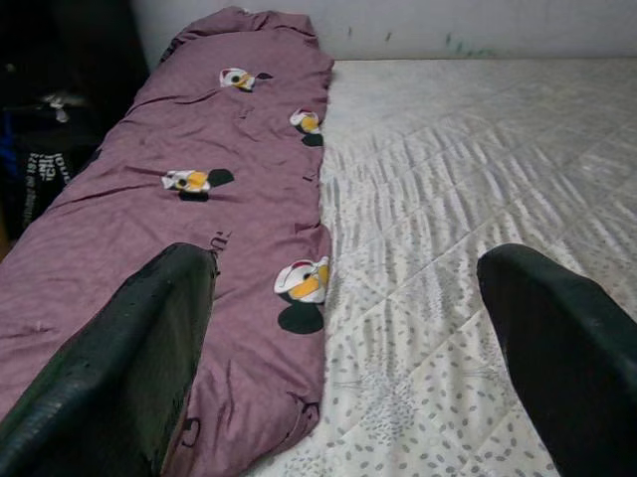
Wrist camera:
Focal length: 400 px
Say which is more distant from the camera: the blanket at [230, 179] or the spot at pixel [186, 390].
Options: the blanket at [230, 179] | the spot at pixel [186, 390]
the blanket at [230, 179]
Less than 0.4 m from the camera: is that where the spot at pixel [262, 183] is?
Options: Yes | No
No
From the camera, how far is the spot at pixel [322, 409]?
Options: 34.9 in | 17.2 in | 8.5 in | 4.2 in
17.2 in
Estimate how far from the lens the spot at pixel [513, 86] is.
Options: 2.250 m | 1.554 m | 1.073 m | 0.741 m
1.073 m
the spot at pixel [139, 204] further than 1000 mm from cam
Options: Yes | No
No
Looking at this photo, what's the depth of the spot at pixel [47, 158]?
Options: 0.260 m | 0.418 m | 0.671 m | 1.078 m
1.078 m
